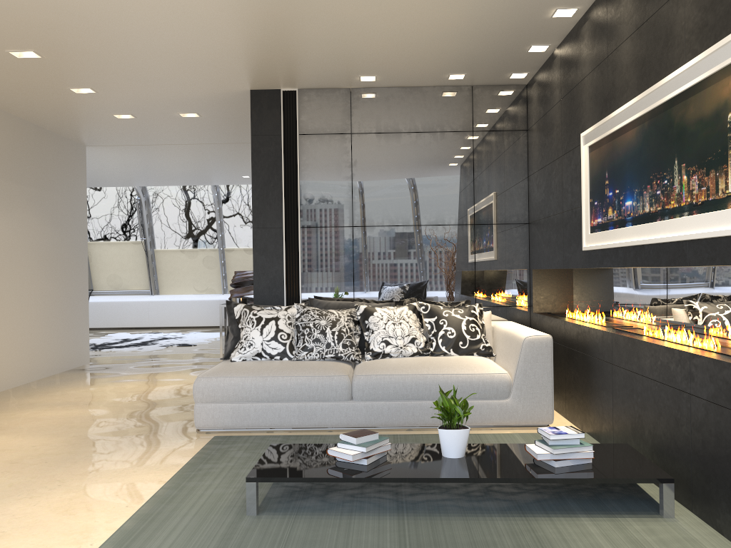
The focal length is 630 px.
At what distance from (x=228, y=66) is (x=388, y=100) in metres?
1.52

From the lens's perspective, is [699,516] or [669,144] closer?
[699,516]

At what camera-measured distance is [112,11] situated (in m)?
4.17

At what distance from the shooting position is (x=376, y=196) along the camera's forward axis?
5.97m

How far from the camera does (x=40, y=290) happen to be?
23.8 feet

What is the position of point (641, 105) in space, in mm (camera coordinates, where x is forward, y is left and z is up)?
(3397, -1481, 902)

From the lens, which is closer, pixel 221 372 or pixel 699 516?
pixel 699 516

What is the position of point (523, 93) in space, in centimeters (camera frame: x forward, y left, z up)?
(595, -149, 169)

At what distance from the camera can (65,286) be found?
7827mm

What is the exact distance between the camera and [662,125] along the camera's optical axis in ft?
10.4

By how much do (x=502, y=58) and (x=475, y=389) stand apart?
8.89ft

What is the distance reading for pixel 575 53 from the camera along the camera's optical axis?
4.52m

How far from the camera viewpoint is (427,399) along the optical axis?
4578mm

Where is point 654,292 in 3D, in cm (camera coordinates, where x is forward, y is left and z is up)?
(414, -190, -12)

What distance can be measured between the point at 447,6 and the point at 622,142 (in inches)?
57.6

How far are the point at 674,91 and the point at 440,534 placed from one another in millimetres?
2325

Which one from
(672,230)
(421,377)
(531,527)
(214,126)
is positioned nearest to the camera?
(531,527)

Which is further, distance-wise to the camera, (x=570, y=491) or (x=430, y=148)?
(x=430, y=148)

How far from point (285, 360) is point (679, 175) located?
3203mm

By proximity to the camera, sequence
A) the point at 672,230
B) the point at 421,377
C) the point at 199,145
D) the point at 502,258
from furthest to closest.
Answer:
the point at 199,145 → the point at 502,258 → the point at 421,377 → the point at 672,230

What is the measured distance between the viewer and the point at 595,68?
413cm

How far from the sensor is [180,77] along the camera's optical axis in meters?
5.57

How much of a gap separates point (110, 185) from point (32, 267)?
548 centimetres
